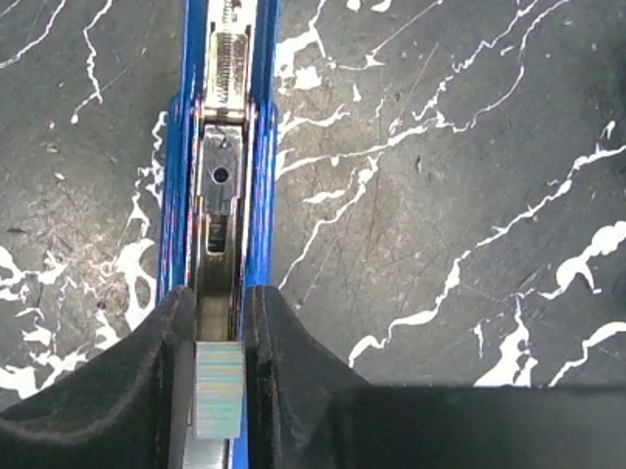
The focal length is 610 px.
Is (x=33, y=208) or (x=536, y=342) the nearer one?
(x=33, y=208)

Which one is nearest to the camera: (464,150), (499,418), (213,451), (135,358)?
(499,418)

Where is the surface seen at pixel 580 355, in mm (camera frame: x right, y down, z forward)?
(88, 40, 210)

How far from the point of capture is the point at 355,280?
19.5 cm

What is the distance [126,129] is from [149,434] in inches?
4.91

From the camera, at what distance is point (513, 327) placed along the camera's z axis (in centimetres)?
20.5

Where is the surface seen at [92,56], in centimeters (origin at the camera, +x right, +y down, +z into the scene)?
(-6.4, -5.2, 17.2)

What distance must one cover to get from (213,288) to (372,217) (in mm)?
57

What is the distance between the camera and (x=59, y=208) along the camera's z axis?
0.178 metres

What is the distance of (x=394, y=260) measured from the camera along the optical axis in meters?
0.196

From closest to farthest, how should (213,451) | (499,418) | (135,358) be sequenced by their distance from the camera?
(499,418) < (135,358) < (213,451)

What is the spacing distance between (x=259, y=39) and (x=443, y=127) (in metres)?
0.064

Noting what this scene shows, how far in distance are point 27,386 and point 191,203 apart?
0.085 m

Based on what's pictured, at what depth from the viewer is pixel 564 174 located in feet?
0.652

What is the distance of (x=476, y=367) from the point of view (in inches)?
8.11

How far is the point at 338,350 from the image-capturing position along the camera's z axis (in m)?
0.198

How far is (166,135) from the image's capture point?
0.582 ft

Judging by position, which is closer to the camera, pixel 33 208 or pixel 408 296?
pixel 33 208

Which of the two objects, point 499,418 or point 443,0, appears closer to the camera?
point 499,418

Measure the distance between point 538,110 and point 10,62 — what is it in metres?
0.159

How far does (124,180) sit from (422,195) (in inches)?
3.60

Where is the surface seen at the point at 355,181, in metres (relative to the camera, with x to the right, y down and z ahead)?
(0.013, -0.016, 0.189)

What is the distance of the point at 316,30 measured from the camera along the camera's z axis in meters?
0.180
